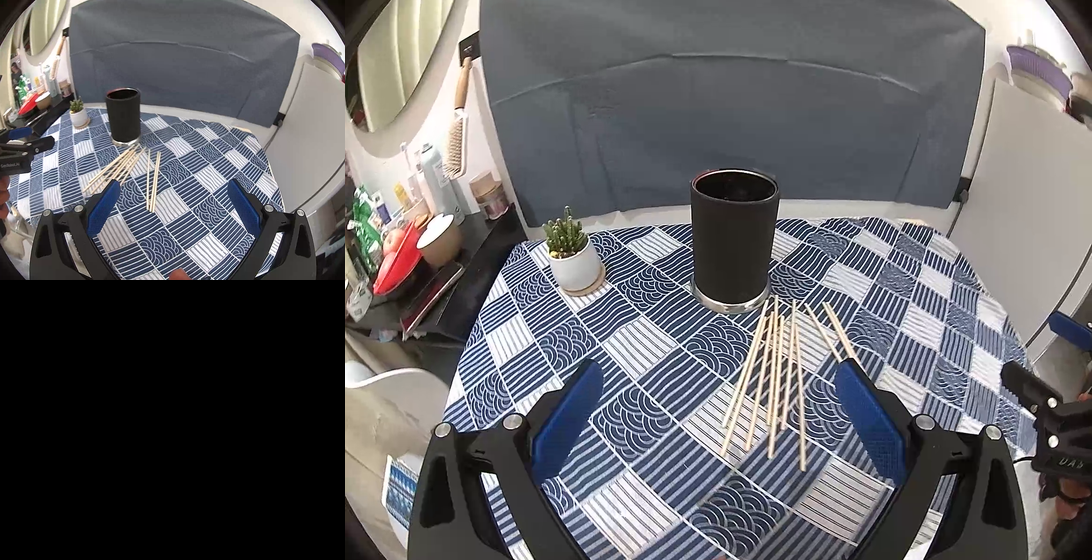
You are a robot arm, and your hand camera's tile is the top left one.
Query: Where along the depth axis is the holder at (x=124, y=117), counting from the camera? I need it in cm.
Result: 36.1 centimetres
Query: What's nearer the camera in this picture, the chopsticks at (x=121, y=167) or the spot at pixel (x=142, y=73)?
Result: The chopsticks at (x=121, y=167)
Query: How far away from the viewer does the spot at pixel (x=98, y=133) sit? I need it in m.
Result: 0.455 metres
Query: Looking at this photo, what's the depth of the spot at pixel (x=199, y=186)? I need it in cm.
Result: 34.4 centimetres
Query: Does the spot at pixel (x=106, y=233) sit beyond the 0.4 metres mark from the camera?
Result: No
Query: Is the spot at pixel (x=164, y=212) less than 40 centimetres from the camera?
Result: Yes
